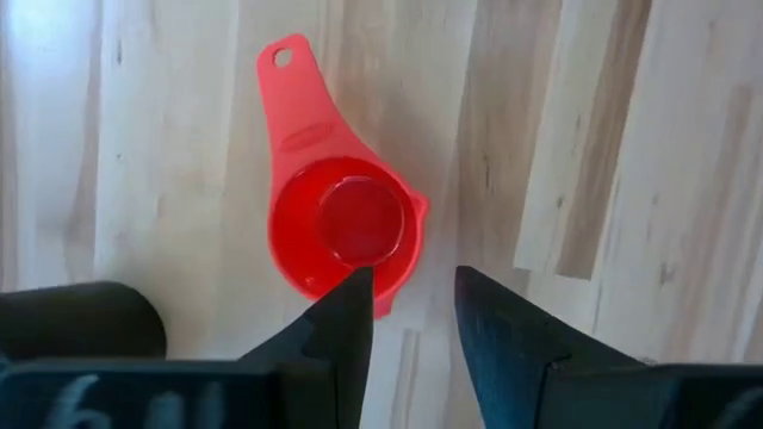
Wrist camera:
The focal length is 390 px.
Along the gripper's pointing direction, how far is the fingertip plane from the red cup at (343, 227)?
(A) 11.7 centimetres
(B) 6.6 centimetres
A
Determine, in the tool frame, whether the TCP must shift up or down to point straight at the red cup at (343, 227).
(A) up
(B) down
B
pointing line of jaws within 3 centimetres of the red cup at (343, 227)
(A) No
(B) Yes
A
